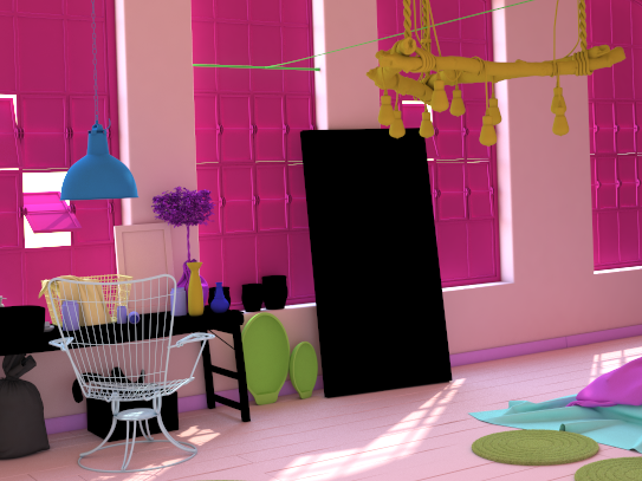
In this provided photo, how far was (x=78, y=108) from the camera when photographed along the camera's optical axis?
8.09 metres

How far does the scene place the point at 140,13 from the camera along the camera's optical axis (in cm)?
808

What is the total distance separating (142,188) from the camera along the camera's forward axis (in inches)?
321

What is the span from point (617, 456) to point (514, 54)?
4.76 meters

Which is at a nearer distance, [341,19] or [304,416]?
[304,416]

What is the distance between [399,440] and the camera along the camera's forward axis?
281 inches

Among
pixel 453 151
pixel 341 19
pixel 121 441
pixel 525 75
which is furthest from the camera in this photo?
pixel 453 151

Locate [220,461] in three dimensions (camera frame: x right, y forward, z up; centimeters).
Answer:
(-63, 684, -140)

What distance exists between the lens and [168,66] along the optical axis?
822cm

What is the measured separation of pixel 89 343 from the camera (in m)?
7.28

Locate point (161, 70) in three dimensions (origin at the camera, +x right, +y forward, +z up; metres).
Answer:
(-1.24, 8.18, 1.32)

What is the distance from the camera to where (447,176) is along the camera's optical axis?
992cm

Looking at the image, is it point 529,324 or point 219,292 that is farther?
point 529,324

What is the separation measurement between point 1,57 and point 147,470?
323 cm

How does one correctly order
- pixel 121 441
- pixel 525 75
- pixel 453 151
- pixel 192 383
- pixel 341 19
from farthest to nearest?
pixel 453 151
pixel 341 19
pixel 192 383
pixel 121 441
pixel 525 75

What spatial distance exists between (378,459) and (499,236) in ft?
13.3

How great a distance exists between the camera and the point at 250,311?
28.6 ft

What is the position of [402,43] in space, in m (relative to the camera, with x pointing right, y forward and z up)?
(0.43, 5.50, 1.05)

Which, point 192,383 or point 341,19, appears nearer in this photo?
point 192,383

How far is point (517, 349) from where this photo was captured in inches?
398

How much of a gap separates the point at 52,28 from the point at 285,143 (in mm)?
2140

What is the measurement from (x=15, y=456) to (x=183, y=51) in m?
3.24

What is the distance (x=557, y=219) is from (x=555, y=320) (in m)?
1.01
